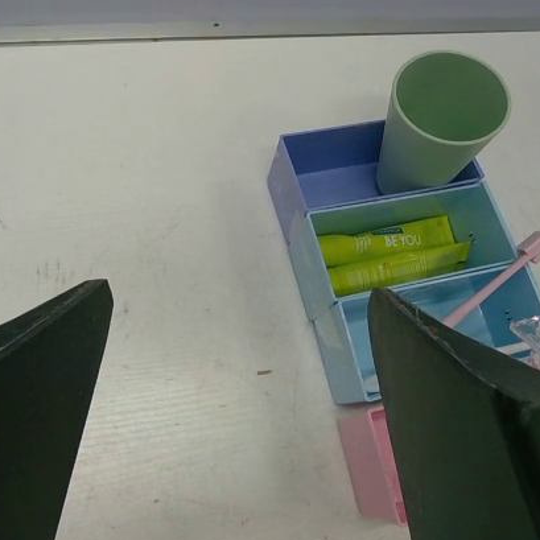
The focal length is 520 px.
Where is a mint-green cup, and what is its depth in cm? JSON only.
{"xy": [449, 99], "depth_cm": 43.1}
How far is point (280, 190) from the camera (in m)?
0.461
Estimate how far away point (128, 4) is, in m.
0.555
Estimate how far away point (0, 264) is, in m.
0.424
